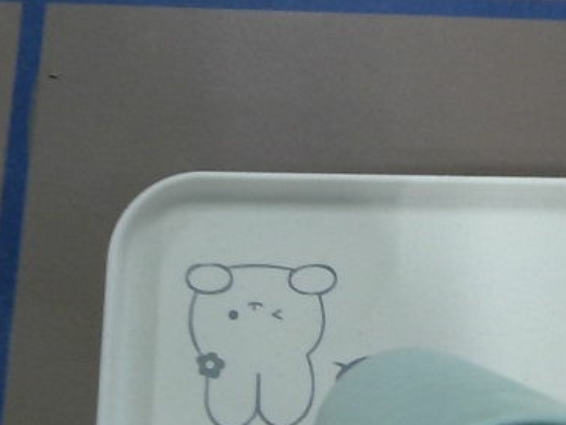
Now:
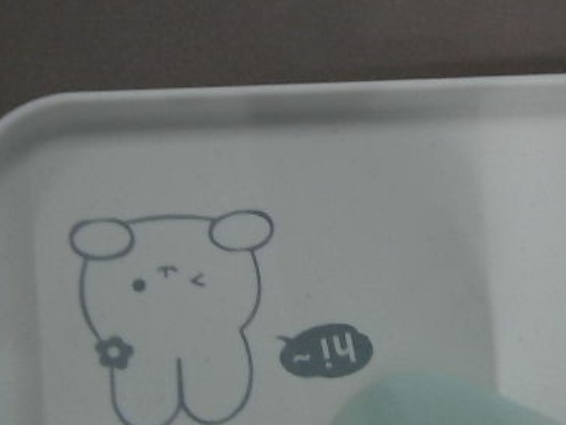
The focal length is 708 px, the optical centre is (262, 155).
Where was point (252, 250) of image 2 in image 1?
[319, 295]
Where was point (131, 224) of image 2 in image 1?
[231, 269]
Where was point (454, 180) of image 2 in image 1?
[470, 253]
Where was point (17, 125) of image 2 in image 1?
[158, 191]
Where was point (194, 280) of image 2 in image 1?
[274, 313]
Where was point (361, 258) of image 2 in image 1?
[399, 307]
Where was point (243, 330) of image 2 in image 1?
[309, 355]
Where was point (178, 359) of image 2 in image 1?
[258, 374]
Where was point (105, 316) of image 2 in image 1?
[206, 337]
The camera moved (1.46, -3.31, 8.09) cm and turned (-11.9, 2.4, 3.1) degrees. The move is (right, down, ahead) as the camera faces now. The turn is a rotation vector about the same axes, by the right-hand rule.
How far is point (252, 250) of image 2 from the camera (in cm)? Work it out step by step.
Match in image 1: (319, 295)
Lens distortion: small
With the camera's turn undone = (319, 295) rotated by (11.9, -2.4, -3.1) degrees = (292, 144)
Parallax in y = 144 - 250 = -106 px
Pixels from centre = 144 - 155 = -11 px
Depth = (focal length · move down - pixels from centre · move ahead) / parallax = (708 · (-3.31) - (-11) · 8.09) / (-106) = (-2343.48 - (-88.99)) / (-106) = -2254.49 / (-106) = 21.3 cm
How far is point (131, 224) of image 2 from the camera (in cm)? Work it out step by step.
Match in image 1: (231, 269)
Lens distortion: small
With the camera's turn undone = (231, 269) rotated by (11.9, -2.4, -3.1) degrees = (204, 123)
Parallax in y = 123 - 224 = -101 px
Pixels from centre = 123 - 155 = -32 px
Depth = (focal length · move down - pixels from centre · move ahead) / parallax = (708 · (-3.31) - (-32) · 8.09) / (-101) = (-2343.48 - (-258.88)) / (-101) = -2084.6 / (-101) = 20.6 cm
